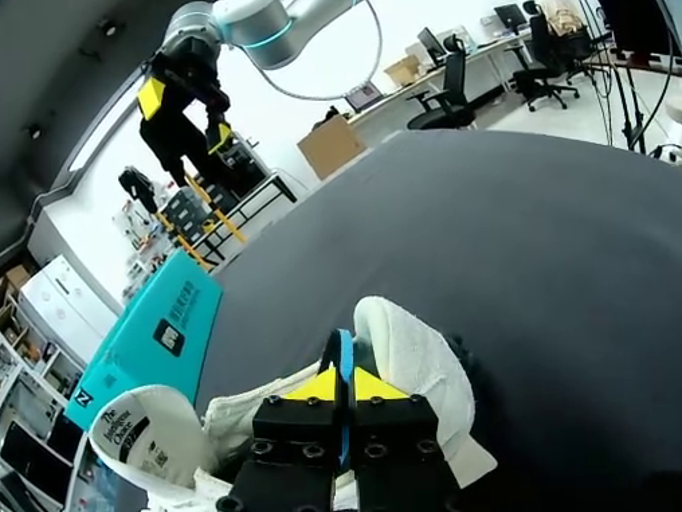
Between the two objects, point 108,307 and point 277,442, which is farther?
point 108,307

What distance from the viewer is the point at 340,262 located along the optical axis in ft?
1.363

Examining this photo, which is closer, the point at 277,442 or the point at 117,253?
the point at 277,442

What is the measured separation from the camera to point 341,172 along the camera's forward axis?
85.4cm

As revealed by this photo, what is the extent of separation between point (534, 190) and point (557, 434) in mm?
263

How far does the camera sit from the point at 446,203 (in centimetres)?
36.3

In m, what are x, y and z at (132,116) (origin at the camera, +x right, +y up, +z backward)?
(-2.429, 1.630, -2.327)

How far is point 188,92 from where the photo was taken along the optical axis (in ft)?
0.874

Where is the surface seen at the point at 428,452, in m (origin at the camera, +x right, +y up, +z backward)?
(0.024, -0.054, -0.062)

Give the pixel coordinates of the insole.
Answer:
[345,347]

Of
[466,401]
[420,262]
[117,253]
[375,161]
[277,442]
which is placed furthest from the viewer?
[117,253]

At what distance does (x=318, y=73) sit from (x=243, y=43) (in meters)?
2.761

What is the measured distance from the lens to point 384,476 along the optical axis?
2.15 inches

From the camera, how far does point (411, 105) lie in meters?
2.786

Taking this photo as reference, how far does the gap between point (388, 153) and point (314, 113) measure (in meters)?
2.455

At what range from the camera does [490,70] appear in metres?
2.919

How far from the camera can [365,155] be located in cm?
86.6

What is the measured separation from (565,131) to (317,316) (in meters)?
2.453
